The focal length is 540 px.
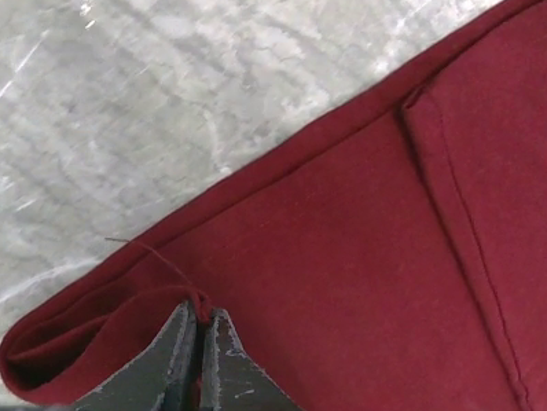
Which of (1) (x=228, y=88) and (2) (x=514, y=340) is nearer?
(1) (x=228, y=88)

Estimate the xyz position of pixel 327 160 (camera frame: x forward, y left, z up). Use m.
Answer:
(0.209, -0.020, 0.017)

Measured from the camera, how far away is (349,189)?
0.217 meters

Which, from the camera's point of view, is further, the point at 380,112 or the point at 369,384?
the point at 369,384

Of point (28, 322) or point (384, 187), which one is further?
point (384, 187)

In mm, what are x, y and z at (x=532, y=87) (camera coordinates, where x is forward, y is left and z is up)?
(232, -104, 47)

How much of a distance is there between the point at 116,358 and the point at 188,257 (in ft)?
0.152

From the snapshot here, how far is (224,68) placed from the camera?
0.186 m

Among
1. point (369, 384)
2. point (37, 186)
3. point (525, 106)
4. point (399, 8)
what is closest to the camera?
point (37, 186)

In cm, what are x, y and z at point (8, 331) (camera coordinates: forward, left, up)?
(17.9, 9.3, -4.4)

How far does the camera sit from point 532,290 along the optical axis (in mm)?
275

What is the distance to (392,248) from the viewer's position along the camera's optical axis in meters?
0.235

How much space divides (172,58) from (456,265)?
0.521 feet

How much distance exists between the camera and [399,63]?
212 mm

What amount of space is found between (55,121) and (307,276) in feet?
0.374

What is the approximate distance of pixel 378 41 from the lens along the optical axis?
0.206 metres

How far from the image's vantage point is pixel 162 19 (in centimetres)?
17.3

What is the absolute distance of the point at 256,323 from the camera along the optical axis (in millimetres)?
220

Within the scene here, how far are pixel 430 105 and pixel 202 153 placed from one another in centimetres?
8.8

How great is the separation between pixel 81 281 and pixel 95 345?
0.026 meters

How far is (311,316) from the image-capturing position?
230mm

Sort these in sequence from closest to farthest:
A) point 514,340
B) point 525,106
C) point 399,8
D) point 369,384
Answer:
point 399,8 → point 525,106 → point 369,384 → point 514,340

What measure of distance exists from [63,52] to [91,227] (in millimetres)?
57
